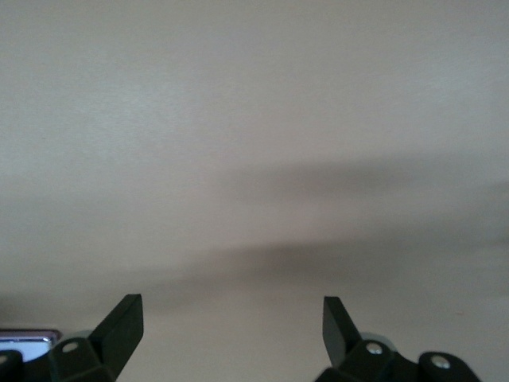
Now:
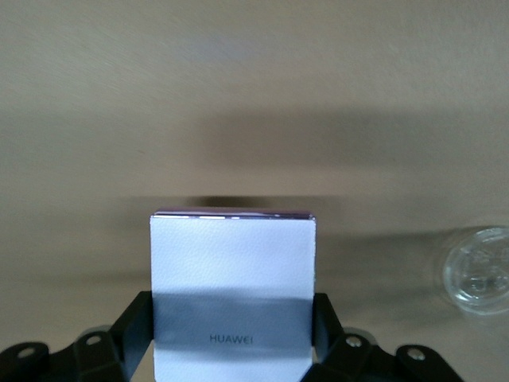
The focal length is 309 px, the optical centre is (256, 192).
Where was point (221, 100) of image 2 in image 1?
[447, 89]
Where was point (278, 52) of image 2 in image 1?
[485, 54]
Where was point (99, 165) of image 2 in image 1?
[364, 141]
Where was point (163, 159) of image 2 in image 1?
[407, 133]
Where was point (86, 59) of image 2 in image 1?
[361, 72]
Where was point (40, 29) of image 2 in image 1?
[335, 57]
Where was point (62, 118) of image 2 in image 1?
[342, 111]
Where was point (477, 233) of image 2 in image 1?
out of view
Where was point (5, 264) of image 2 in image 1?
[290, 221]
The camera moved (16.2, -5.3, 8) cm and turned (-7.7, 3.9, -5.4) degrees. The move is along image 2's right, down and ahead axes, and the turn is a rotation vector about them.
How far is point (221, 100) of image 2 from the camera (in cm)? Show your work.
Match in image 1: (447, 89)
Lens distortion: small
With the camera's turn undone = (447, 89) rotated by (7.7, -3.9, 5.4) degrees = (439, 64)
Parallax in x = 439 - 221 = 218 px
Pixels from centre = 439 - 256 = 183 px
Depth = (focal length · move right - pixels from centre · move ahead) / parallax = (309 · 16.2 - 183 · 8) / 218 = (5005.8 - 1464) / 218 = 3541.8 / 218 = 16.2 cm
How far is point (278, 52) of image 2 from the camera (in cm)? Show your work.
Match in image 1: (485, 54)
Lens distortion: small
With the camera's turn undone = (485, 54) rotated by (7.7, -3.9, 5.4) degrees = (481, 32)
Parallax in x = 481 - 278 = 203 px
Pixels from centre = 481 - 256 = 225 px
Depth = (focal length · move right - pixels from centre · move ahead) / parallax = (309 · 16.2 - 225 · 8) / 203 = (5005.8 - 1800) / 203 = 3205.8 / 203 = 15.8 cm
